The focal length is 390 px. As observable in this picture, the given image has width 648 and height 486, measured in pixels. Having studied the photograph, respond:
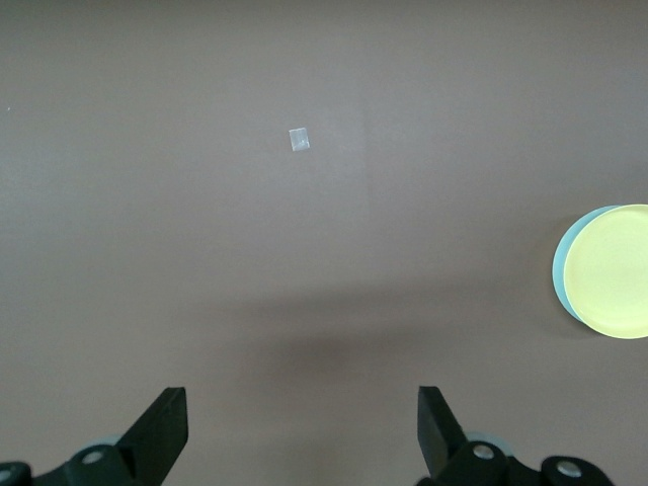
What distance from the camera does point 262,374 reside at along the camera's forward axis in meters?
0.595

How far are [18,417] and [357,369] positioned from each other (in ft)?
1.772

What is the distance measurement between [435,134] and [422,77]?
78 mm

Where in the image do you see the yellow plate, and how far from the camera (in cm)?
(612, 271), 54.9 cm

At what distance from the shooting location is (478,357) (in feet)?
1.915

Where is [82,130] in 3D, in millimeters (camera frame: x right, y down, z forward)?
(-349, -167, 555)

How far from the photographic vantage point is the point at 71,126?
1.820 feet

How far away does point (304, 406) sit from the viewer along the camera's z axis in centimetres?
60.0

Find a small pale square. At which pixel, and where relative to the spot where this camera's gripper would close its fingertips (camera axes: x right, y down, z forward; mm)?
(298, 140), offset (-30, -212, 385)

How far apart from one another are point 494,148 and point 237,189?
366 mm

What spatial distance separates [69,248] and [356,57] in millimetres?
500

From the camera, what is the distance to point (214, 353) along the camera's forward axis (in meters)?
0.594

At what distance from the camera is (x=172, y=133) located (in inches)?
21.75

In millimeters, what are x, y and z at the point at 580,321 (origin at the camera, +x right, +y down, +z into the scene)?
(358, 105, 549)

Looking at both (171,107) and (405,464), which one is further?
(405,464)

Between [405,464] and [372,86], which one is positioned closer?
[372,86]

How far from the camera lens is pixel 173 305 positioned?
23.08 inches

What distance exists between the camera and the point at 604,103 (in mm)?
531

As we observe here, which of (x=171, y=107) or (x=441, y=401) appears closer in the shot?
(x=441, y=401)
